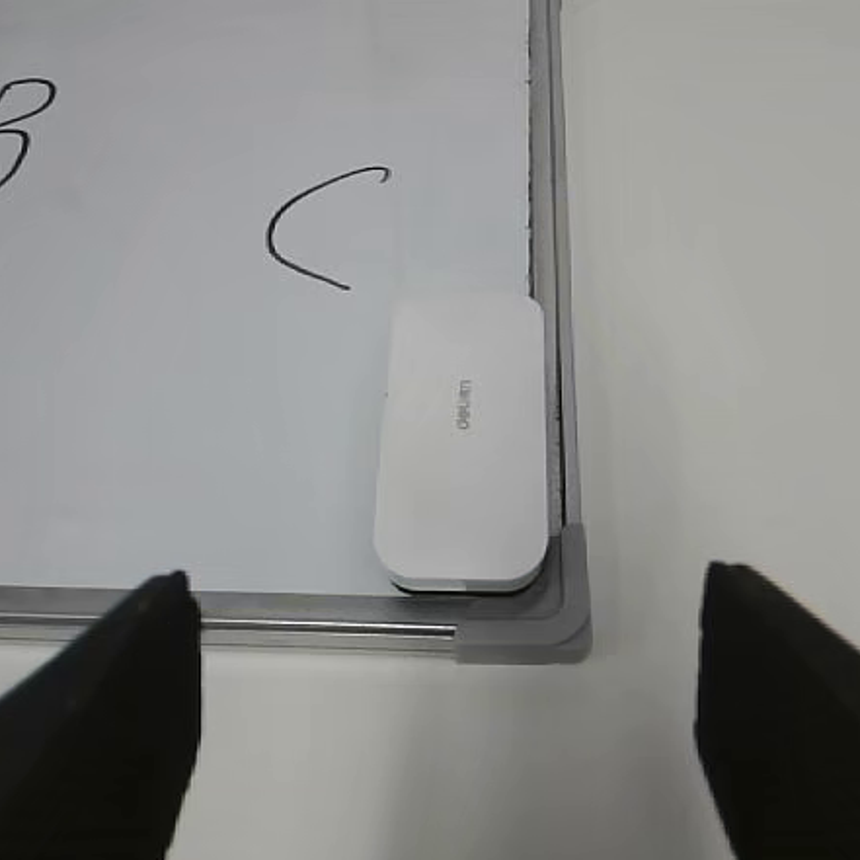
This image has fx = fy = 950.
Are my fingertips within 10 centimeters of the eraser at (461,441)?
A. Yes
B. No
B
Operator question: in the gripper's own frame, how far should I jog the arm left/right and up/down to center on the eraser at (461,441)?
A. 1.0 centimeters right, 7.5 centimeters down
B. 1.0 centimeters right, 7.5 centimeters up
A
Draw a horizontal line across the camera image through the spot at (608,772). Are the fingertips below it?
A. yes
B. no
B
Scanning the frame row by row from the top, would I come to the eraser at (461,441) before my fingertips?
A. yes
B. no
A
